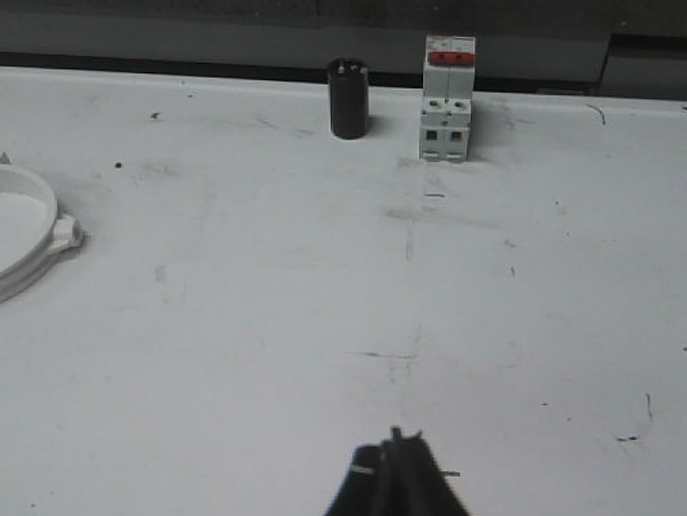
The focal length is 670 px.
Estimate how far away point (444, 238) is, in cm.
45.5
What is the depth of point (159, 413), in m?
0.365
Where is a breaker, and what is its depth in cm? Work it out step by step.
Pixel: (450, 55)
Edge pixels: (444, 158), (451, 37)
Size in the image = sqrt((451 - 444)^2 + (158 - 37)^2) = 121 px
True size ≈ 8.4 cm
Depth = focal length * true size / size in the image = 670 * 8.4 / 121 = 46.5 cm
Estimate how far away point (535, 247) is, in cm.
44.9
